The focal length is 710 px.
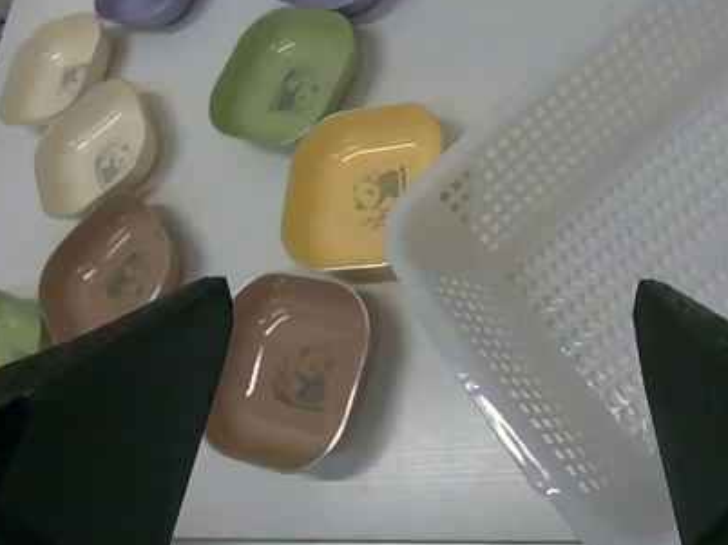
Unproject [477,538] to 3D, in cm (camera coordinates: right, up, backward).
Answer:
(7.6, -17.6, -48.1)

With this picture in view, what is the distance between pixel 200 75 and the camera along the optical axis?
0.770 metres

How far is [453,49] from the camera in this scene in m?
0.613

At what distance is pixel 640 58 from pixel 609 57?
0.025m

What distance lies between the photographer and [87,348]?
4.29 inches

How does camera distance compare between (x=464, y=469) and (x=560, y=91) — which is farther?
(x=464, y=469)

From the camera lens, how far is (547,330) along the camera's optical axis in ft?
1.609

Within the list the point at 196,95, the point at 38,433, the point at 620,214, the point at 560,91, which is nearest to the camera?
the point at 38,433

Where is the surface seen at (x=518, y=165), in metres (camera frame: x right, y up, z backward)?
(0.108, 0.075, -0.485)

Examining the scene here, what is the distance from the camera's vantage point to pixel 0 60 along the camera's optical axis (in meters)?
0.980

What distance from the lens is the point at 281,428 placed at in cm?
58.0

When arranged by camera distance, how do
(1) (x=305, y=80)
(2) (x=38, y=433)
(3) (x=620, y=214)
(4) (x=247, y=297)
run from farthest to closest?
(1) (x=305, y=80), (4) (x=247, y=297), (3) (x=620, y=214), (2) (x=38, y=433)

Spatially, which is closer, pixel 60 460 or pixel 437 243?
pixel 60 460

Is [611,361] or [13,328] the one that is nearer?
[611,361]

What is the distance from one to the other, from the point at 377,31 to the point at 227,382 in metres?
0.345

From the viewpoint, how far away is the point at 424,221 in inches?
18.81

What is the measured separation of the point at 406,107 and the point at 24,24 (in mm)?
661

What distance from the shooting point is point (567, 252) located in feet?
1.646

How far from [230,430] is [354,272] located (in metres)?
0.156

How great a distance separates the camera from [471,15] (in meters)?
0.615

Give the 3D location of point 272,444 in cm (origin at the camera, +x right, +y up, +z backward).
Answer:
(-6.8, -13.1, -57.5)

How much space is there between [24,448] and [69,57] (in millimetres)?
914

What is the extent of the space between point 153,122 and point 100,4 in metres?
0.193
